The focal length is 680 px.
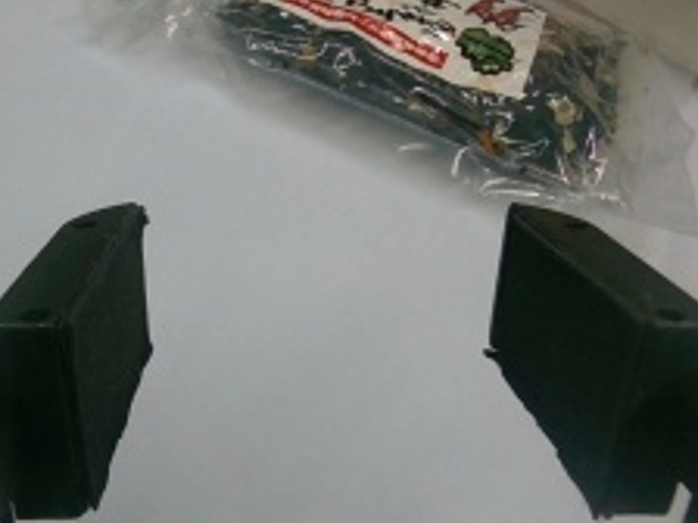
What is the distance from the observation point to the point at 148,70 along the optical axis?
28.6 cm

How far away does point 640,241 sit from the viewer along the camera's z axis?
0.29m

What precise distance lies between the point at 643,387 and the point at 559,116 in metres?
0.23

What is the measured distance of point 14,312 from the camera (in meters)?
0.07

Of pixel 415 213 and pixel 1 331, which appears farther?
pixel 415 213

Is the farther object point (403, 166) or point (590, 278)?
point (403, 166)

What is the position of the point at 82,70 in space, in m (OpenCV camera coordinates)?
(-0.111, -0.080, 0.275)

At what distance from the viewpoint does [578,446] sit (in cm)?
9.2

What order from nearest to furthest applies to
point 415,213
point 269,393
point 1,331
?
point 1,331 → point 269,393 → point 415,213

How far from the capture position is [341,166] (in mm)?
275

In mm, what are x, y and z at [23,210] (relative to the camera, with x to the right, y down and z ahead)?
(-108, -17, 216)

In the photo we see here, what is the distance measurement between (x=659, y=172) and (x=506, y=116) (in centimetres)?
7.4

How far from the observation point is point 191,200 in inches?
9.45

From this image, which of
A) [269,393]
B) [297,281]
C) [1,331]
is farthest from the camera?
[297,281]

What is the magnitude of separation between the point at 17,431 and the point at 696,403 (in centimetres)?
7.9

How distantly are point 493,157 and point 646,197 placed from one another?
2.56 inches

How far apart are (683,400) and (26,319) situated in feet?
0.25

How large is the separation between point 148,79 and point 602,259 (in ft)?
0.77

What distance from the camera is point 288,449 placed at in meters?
0.18

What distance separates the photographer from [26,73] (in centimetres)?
26.4

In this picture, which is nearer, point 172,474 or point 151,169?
point 172,474

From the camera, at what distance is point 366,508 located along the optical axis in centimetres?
18.0

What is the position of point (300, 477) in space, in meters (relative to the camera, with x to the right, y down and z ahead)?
(-0.013, 0.059, 0.180)
